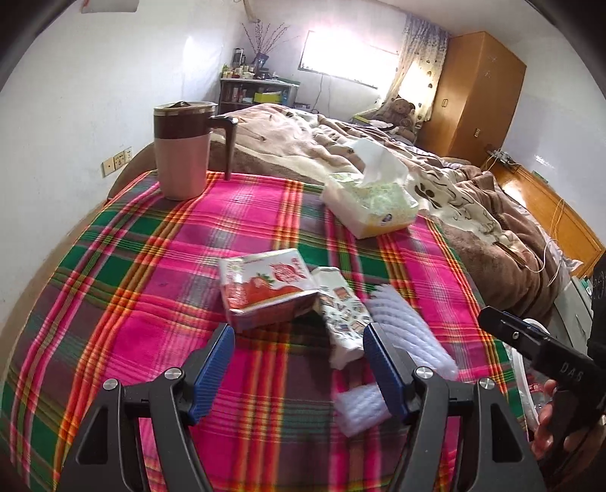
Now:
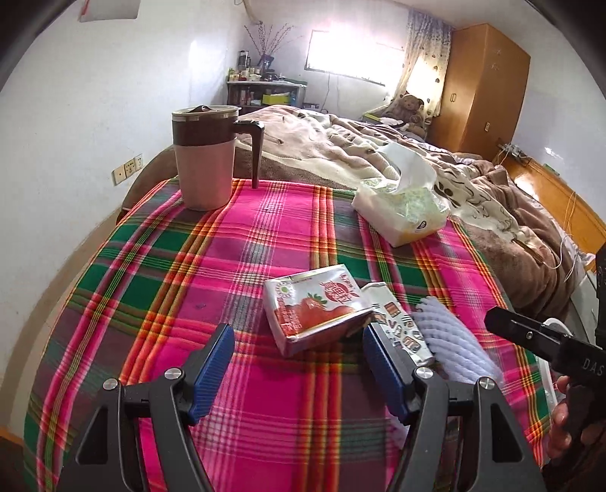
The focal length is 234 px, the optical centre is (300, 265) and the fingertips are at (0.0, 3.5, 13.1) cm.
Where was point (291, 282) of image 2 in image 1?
[243, 262]
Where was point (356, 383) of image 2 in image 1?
[303, 364]
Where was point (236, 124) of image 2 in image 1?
[211, 119]
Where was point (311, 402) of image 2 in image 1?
[255, 378]
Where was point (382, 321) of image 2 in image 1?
[329, 303]
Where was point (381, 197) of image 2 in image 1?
[348, 191]
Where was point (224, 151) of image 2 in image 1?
[198, 144]
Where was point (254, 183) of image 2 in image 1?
[226, 176]
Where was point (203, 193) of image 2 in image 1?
[179, 183]
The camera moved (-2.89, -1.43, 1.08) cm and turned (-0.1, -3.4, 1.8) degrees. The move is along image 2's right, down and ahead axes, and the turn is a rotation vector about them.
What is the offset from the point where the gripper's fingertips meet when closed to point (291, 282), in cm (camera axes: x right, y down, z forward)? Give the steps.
Same point in image 1: (243, 262)
Lens distortion: small
With the camera's turn undone = (243, 262) rotated by (0.1, 3.4, -1.8) degrees = (257, 263)
Parallax in x = 257 - 291 = -34 px
Pixels from centre = 257 - 300 = -43 px
Depth = (focal length * move right - pixels from centre * move ahead) / parallax = (234 * (-2.89) - (-43) * 1.08) / (-34) = (-676.26 - (-46.44)) / (-34) = -629.82 / (-34) = 18.5 cm
Right of the camera = (x - centre x) * depth / focal length = (291 - 300) * 18.5 / 234 = -0.7 cm
Down from the camera = (y - centre y) * depth / focal length = (282 - 265) * 18.5 / 234 = 1.3 cm
Offset = (right, down, depth) - fingertips = (-0.7, 1.3, 18.5) - (0.0, 3.5, 13.1) = (-0.7, -2.2, 5.4) cm
Between the fingers? no
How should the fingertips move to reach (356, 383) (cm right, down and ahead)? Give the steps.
Same point in image 1: (303, 364)
Lens distortion: too large to triangulate
Estimated depth ~ 16.1 cm
Right of the camera ~ 4.3 cm
Down from the camera ~ 9.1 cm
Offset = (right, down, depth) - fingertips = (4.3, 9.1, 16.1) - (0.0, 3.5, 13.1) = (4.3, 5.6, 3.0) cm
Between the fingers? no
